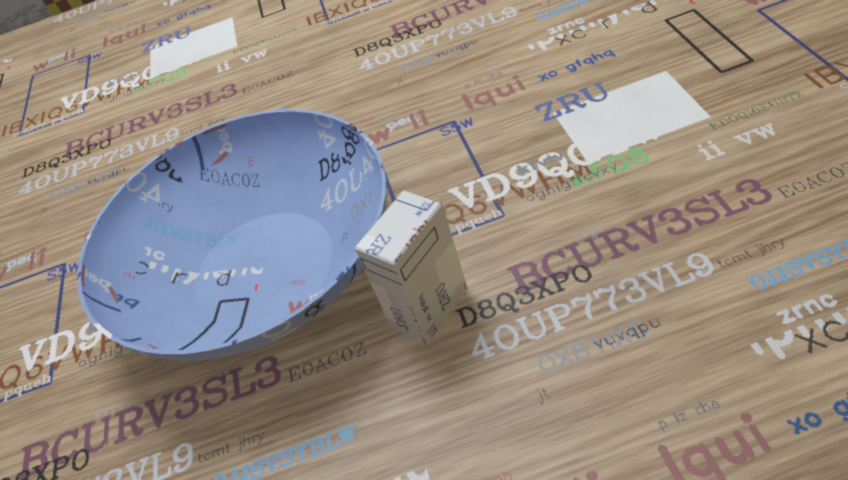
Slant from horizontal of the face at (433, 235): 90°
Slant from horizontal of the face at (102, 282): 60°
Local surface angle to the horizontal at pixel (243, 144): 55°
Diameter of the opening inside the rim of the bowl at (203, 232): 13.6 centimeters
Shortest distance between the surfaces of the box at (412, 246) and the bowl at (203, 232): 0.6 centimeters
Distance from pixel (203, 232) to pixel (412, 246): 14.2 centimeters
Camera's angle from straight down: 43°
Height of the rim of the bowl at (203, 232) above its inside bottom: 3.6 centimeters
